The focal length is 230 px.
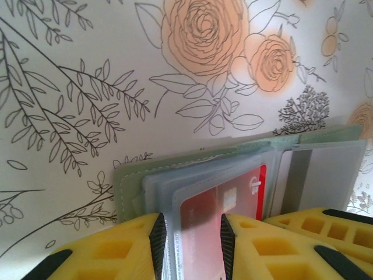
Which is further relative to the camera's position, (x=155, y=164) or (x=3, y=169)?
(x=155, y=164)

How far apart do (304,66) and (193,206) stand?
95 mm

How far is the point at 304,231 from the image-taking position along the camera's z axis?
4.76 inches

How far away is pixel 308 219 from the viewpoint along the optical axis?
129mm

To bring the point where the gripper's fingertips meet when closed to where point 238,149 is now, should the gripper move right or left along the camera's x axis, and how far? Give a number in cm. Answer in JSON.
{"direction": "right", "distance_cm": 2.3}

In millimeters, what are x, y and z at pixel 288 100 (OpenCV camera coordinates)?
(54, -22, 123)

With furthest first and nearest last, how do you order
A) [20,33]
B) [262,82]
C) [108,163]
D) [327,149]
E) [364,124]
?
[364,124] > [327,149] > [262,82] > [108,163] > [20,33]

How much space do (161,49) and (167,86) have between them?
0.014 metres

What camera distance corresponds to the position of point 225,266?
3.33 inches

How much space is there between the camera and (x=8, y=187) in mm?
74

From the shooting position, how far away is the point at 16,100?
0.068m

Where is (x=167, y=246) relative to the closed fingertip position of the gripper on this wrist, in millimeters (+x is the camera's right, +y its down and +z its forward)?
(-10, 9, 0)

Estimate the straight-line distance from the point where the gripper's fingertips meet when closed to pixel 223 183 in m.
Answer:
0.021

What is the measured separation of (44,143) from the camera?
0.075 meters

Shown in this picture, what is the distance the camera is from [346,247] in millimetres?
105

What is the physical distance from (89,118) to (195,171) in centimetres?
4.6

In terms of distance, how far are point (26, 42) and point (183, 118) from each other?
58mm

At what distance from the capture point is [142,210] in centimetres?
9.7

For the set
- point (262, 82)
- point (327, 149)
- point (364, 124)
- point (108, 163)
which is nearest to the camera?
point (108, 163)

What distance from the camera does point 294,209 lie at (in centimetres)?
14.3

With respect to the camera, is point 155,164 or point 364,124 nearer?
point 155,164

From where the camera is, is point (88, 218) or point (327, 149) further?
point (327, 149)

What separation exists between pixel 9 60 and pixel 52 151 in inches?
1.18

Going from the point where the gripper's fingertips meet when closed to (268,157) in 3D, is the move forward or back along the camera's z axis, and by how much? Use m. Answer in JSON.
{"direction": "forward", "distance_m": 0.025}

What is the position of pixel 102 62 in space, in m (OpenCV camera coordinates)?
(-0.029, -0.026, 0.076)

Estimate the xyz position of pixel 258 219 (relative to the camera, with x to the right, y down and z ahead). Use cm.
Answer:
(3.9, 4.4, 12.6)

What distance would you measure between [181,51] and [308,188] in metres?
0.113
